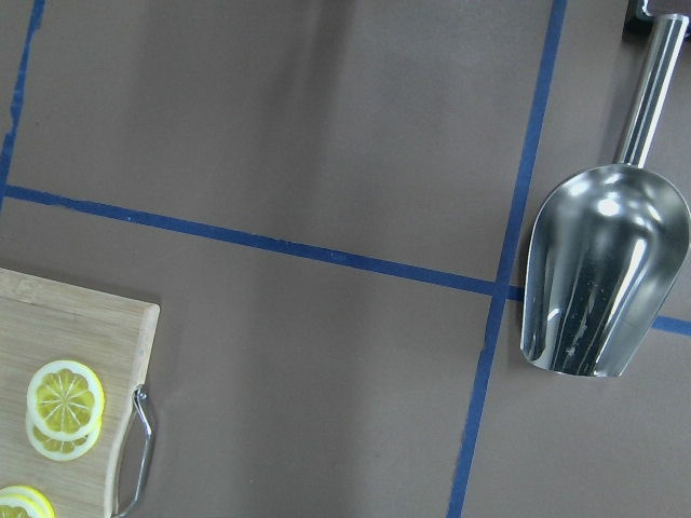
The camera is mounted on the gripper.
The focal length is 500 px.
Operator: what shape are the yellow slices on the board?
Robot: They're round, flat discs.
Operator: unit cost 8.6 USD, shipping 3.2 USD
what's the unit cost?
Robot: 8.6 USD
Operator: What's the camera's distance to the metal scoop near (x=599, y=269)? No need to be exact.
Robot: Approx. 13 inches
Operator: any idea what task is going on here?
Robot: It's not clear from this frame, since nothing is visibly being gripped or moved.
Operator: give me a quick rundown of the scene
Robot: A grey surface is divided up by blue lines. A shiny metal scoop lies on the right, and a light wooden board or tray with a metal handle sits at the lower left. There are lemon slices on the wood.
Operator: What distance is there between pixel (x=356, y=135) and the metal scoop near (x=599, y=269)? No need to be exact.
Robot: Approx. 8 inches
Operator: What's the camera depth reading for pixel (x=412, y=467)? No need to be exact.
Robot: Approx. 14 inches
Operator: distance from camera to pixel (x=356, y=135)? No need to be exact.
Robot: Approx. 15 inches
